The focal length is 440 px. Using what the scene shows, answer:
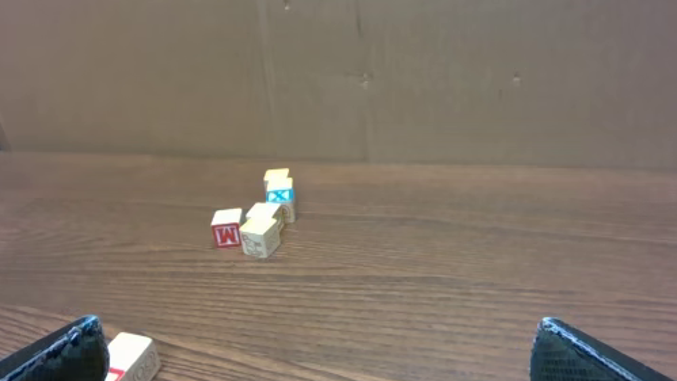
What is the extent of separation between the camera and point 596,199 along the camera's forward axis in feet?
1.646

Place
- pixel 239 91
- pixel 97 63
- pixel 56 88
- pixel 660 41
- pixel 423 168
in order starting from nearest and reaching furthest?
pixel 660 41 < pixel 423 168 < pixel 239 91 < pixel 97 63 < pixel 56 88

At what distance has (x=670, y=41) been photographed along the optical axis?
48.4 centimetres

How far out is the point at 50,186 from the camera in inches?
26.54

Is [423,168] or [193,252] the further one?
[423,168]

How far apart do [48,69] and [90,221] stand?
39.8 centimetres

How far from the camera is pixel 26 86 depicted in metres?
0.807

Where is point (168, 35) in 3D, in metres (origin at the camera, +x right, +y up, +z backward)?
(-0.263, 0.239, -0.660)

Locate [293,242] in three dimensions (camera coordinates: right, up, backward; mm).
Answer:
(-49, -55, -475)

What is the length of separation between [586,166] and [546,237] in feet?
0.597

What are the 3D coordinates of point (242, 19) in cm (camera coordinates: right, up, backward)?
(-13.8, 24.3, -61.3)

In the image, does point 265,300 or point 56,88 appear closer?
point 265,300

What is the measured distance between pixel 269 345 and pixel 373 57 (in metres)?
0.394

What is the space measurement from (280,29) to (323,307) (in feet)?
1.308

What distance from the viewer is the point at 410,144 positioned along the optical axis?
62.3cm

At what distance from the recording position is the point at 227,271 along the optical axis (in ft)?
1.429

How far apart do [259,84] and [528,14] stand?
0.367 meters

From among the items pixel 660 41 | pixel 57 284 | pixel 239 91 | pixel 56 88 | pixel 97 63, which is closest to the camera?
pixel 57 284

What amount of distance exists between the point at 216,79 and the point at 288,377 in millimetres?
492

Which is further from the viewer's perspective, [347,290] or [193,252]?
[193,252]

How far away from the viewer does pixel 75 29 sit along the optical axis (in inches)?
27.99

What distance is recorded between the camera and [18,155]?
83.5 cm

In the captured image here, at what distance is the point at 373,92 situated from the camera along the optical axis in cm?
60.4
